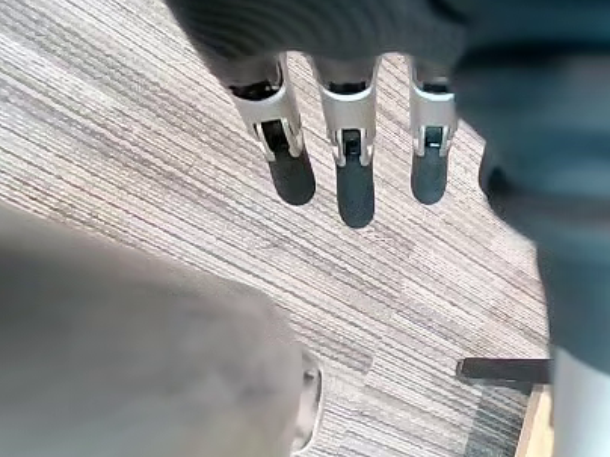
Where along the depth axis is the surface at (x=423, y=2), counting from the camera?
Approximately 2.3 inches.
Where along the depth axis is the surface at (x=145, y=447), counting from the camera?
Approximately 5.9 inches.
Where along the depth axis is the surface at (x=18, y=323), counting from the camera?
Approximately 5.9 inches.
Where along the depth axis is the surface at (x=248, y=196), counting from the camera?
Approximately 16.7 inches.
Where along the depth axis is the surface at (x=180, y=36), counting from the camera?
Approximately 17.1 inches.
